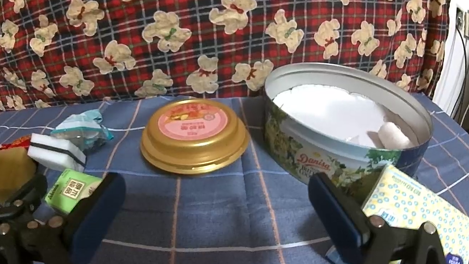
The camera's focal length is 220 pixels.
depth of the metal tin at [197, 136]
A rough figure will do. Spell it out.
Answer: Twenty-one centimetres.
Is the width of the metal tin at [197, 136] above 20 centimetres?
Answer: No.
